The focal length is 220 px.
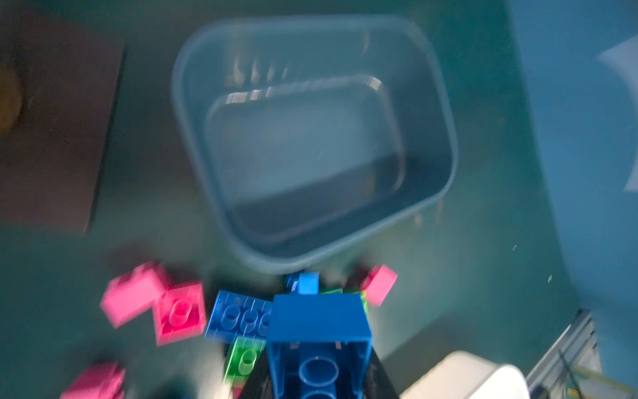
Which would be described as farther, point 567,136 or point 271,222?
point 567,136

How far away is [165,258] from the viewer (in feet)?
0.617

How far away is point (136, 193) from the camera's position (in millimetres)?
181

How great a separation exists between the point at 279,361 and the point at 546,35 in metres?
0.608

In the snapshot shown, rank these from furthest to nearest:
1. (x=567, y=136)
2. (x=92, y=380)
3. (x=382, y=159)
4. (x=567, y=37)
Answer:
(x=567, y=136) > (x=567, y=37) > (x=382, y=159) > (x=92, y=380)

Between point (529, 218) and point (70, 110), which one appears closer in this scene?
point (70, 110)

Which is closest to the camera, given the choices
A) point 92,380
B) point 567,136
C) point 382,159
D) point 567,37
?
point 92,380

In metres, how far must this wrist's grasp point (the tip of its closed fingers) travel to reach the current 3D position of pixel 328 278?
0.152

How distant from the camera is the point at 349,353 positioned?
77 mm

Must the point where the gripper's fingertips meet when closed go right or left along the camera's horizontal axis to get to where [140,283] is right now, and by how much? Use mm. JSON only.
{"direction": "left", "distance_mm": 123}

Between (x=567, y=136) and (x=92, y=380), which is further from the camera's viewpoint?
(x=567, y=136)

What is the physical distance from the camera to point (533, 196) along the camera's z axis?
411 mm

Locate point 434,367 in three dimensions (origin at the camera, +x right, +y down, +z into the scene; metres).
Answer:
(0.160, 0.197, 0.300)

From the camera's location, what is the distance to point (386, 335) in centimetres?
27.4

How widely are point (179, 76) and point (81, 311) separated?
0.579ft

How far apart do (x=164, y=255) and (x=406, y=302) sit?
0.274m

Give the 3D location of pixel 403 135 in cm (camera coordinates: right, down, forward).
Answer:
(10.9, -8.7, 27.6)

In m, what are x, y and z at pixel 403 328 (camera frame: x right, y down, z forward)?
(0.112, 0.140, 0.285)

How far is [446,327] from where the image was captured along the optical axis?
0.316 meters

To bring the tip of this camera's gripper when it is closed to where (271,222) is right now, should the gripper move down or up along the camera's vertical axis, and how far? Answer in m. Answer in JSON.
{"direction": "up", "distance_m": 0.040}

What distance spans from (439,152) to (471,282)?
0.210 m

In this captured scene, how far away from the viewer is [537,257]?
41.3 centimetres

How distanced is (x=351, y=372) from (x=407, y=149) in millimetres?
255

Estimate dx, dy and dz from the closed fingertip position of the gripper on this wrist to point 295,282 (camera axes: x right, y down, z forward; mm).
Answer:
(-18, 12, 117)

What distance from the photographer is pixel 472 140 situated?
13.62 inches

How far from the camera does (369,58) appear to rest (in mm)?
235

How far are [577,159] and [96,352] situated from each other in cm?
72.0
